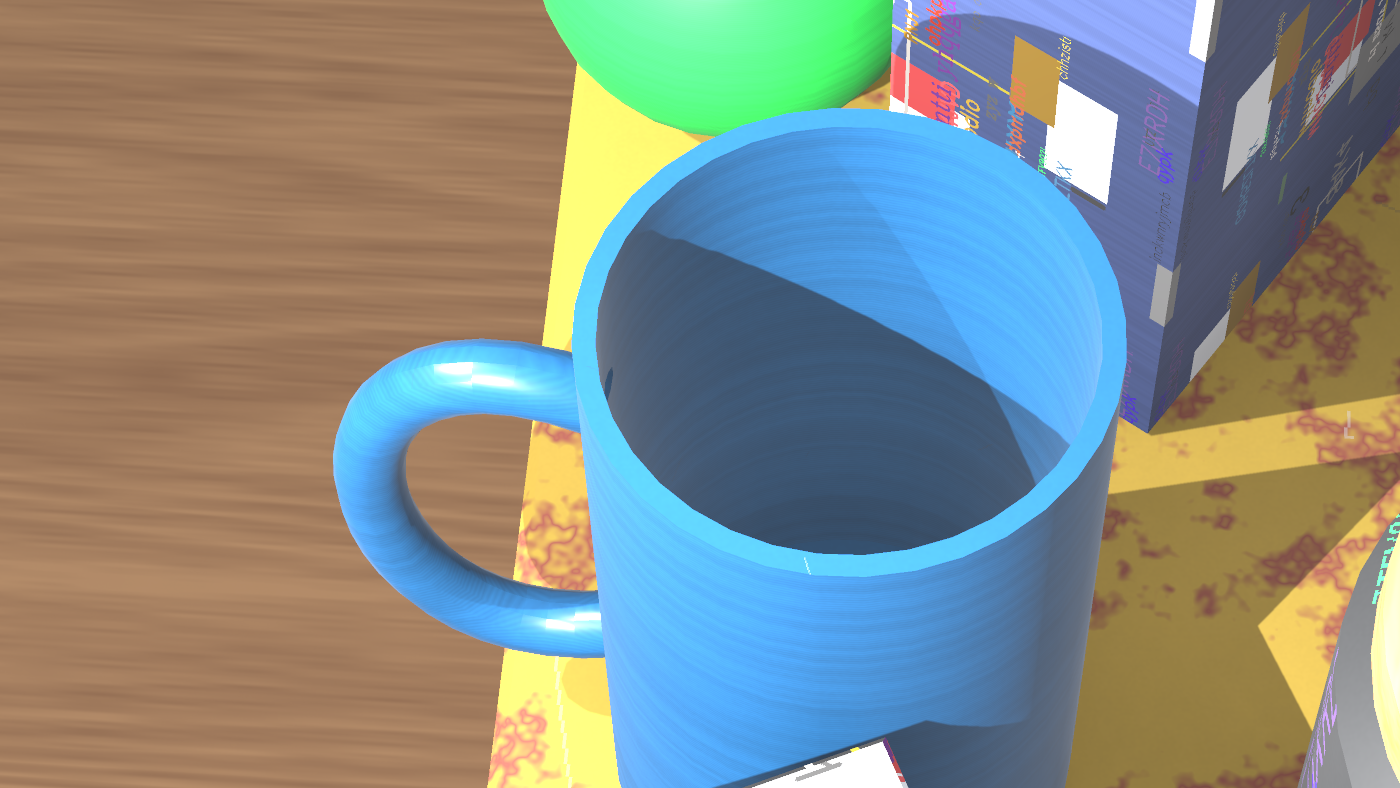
The spot at (881, 420) and the mug at (809, 417) sit about 1.1 centimetres from each other.
A straight line from the spot at (739, 686) to the spot at (421, 556) would be 6.7 centimetres long.
A straight line from the spot at (1045, 490) to the spot at (1378, 145) would be 18.3 centimetres long.
The spot at (421, 556) lies at roughly 50.9 centimetres from the camera.
The camera sees the spot at (881, 420) at a depth of 52.6 centimetres.
